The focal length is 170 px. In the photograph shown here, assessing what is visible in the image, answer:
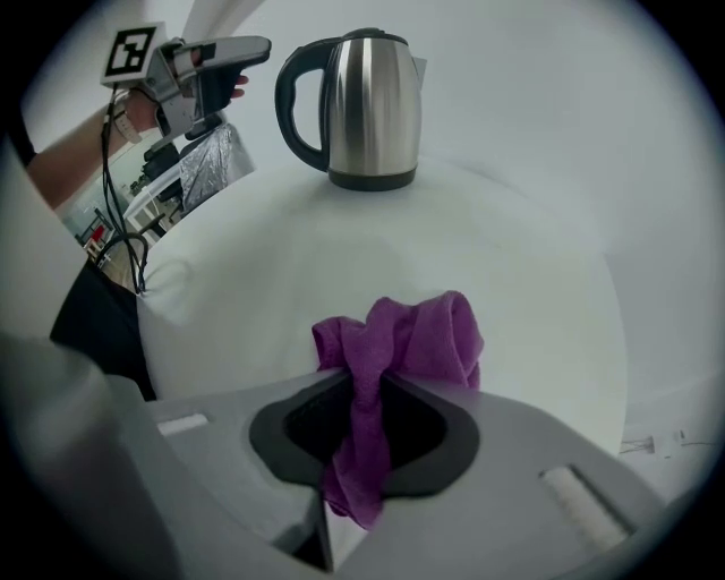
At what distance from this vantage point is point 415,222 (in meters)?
0.179

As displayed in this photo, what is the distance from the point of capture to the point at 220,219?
200 millimetres

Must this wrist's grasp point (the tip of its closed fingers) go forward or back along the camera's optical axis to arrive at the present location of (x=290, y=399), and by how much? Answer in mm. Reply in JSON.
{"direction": "back", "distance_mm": 41}

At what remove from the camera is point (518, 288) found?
0.440 ft

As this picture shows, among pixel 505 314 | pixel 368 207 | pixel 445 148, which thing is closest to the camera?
pixel 505 314

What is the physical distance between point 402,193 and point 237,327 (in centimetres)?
24.2

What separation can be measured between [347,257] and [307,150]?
184 millimetres

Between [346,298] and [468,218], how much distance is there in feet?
0.597

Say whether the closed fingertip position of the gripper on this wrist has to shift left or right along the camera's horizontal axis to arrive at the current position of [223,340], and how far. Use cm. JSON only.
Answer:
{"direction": "left", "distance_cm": 10.6}

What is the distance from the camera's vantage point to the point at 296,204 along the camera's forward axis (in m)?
0.203

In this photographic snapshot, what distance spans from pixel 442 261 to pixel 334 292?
101 millimetres

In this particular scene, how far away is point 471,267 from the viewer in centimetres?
14.6

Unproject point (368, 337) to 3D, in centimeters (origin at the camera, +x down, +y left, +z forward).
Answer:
(3.1, -0.2, 10.3)

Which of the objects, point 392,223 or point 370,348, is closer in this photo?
point 370,348

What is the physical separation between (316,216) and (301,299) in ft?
0.352

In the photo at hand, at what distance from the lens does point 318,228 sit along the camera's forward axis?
17.5 centimetres

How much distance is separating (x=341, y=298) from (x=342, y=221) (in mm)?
95

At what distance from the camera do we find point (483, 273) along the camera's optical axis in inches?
5.62

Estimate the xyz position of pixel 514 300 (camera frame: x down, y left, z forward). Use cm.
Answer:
(1.3, -13.7, 12.7)

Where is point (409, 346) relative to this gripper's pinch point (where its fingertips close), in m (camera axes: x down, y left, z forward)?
(-0.014, -0.036, 0.000)

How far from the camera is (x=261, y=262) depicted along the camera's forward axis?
0.499 ft

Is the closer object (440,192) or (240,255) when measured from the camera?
(240,255)

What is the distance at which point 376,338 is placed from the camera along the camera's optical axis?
10.3 centimetres

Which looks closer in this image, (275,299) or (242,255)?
(275,299)

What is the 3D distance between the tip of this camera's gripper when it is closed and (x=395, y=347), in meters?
0.030

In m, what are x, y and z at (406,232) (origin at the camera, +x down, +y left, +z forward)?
(-0.056, -0.042, 0.170)

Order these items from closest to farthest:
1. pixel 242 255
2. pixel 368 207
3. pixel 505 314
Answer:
pixel 505 314
pixel 242 255
pixel 368 207
